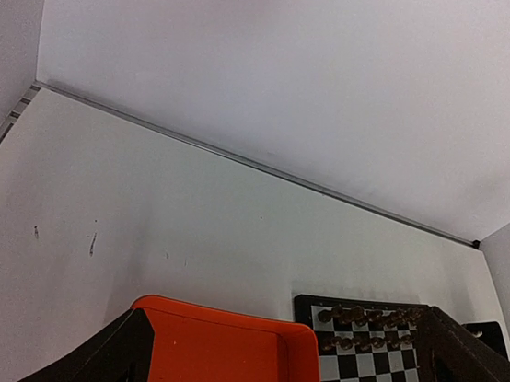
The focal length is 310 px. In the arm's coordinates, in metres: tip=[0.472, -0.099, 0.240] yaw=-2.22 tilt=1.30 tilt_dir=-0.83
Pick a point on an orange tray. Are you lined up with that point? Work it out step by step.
Orange tray: pixel (211, 351)
Going straight down, the gripper lands at: (145, 378)
Gap right in the picture ≈ 0.059 m
Gap up in the picture ≈ 0.043 m
Picture right, in the arm's axes = (cos(yaw), sin(yaw)) = (cos(-2.22), sin(-2.22)) = (-0.605, -0.797)
Picture up, in the arm's axes = (-sin(yaw), cos(yaw)) = (0.797, -0.605)
Move = gap right * picture right + gap up * picture up = 0.059 * (-0.605, -0.797) + 0.043 * (0.797, -0.605) = (-0.001, -0.073) m
New position = tip + move = (0.472, -0.099) + (-0.001, -0.073) = (0.471, -0.172) m
Distance to move = sqrt((-0.001)^2 + (-0.073)^2) = 0.073 m
Lined up (within 0.02 m)? 0.073 >= 0.02, so no
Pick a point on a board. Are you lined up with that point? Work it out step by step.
Board: pixel (385, 371)
Going straight down, the gripper lands at: (145, 378)
Gap right in the picture ≈ 0.300 m
Gap up in the picture ≈ 0.036 m
Picture right, in the arm's axes = (cos(yaw), sin(yaw)) = (cos(-2.22), sin(-2.22)) = (-0.605, -0.797)
Picture up, in the arm's axes = (-sin(yaw), cos(yaw)) = (0.797, -0.605)
Move = gap right * picture right + gap up * picture up = 0.300 * (-0.605, -0.797) + 0.036 * (0.797, -0.605) = (-0.153, -0.261) m
New position = tip + move = (0.472, -0.099) + (-0.153, -0.261) = (0.319, -0.360) m
Distance to move = sqrt((-0.153)^2 + (-0.261)^2) = 0.303 m
Lined up (within 0.02 m)? 0.303 >= 0.02, so no
